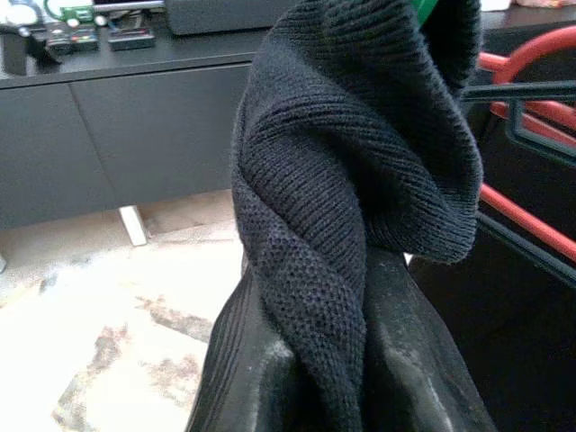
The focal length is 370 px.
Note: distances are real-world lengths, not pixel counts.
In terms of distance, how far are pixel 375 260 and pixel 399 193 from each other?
0.54 inches

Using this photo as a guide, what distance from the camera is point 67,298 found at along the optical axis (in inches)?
36.86

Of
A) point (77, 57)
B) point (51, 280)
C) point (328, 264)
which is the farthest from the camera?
point (51, 280)

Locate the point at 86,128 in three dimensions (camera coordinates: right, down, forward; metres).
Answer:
(-0.415, -0.178, 0.744)

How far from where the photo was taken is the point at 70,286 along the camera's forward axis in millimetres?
964

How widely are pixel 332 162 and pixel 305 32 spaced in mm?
28

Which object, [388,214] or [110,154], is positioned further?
[110,154]

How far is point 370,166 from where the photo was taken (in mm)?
64

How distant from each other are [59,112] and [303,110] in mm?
811

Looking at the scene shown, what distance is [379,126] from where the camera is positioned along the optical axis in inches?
2.43

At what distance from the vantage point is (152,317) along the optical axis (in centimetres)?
90.3

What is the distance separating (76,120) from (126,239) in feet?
1.495

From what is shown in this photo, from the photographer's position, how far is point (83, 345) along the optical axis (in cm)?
84.6

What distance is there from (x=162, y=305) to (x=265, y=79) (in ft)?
3.122

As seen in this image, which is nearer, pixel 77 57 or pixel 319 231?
pixel 319 231

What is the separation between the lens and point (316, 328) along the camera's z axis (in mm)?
55

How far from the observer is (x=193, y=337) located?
0.864 metres

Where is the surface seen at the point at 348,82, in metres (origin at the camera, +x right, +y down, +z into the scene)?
(0.010, -0.024, 0.065)

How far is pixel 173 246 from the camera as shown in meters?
1.082

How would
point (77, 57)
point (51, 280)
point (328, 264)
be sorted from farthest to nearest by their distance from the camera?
1. point (51, 280)
2. point (77, 57)
3. point (328, 264)

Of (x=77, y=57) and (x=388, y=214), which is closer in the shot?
(x=388, y=214)

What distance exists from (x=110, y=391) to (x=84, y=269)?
0.375 meters

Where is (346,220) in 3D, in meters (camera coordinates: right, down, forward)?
(0.009, 0.001, 0.061)
